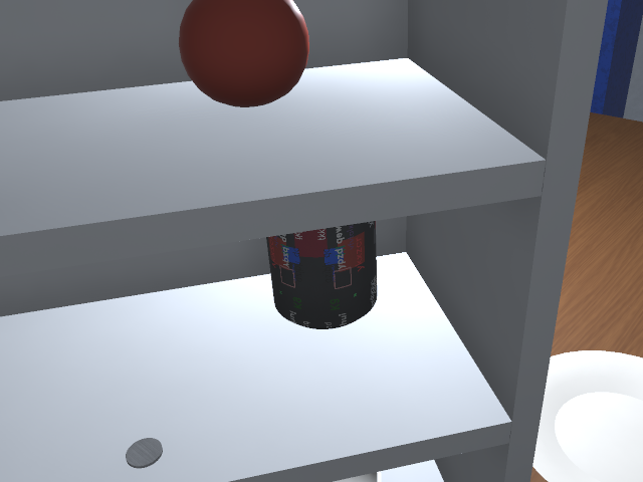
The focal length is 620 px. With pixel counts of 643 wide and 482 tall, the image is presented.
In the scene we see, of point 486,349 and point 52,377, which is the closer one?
point 486,349

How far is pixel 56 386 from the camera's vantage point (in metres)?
0.40

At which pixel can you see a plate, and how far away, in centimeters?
(636,425), 56.2 centimeters

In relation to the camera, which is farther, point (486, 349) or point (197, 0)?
point (486, 349)

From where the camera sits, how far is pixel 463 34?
336 mm

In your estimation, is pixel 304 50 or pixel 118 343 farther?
pixel 118 343

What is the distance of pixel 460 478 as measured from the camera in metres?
0.46

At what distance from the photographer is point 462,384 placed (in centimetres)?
37.9

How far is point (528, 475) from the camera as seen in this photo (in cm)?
37.8

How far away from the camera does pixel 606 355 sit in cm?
62.4

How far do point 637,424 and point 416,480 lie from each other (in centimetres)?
22.1

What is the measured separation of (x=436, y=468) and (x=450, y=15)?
364 mm

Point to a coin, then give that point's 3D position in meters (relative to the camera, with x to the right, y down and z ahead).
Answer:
(144, 453), at (-0.098, 0.118, 0.346)

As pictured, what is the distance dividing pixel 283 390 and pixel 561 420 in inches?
12.61

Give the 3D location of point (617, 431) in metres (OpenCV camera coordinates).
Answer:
(0.270, 0.174, 0.558)

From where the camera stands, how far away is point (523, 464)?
1.218ft

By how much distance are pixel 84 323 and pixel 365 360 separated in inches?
8.28

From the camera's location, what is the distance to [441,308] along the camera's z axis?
0.45 meters

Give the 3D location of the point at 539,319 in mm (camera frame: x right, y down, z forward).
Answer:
(112, 41, 315)
